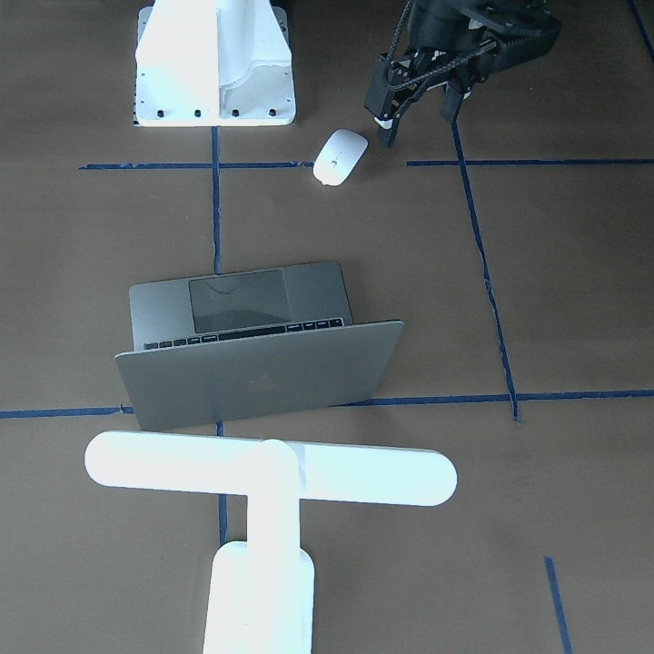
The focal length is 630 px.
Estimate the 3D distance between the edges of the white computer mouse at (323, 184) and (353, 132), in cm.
10.9
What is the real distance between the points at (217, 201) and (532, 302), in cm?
49.6
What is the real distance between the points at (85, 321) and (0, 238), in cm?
19.0
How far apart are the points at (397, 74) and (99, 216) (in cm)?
52.2
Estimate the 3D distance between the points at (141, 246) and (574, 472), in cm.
67.2
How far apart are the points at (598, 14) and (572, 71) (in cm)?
17.0
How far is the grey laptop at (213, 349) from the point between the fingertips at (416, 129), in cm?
33.5
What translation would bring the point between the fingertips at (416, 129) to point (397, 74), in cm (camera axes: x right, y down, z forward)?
-4.4, -1.9, -10.5
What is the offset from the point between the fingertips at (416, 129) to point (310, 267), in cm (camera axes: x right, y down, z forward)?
-10.2, 13.2, 22.0
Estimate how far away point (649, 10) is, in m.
1.195
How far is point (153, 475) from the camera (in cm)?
46.2
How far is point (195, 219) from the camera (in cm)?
95.7
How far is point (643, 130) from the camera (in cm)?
106.9
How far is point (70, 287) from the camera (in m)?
0.897
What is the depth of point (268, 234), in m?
0.949
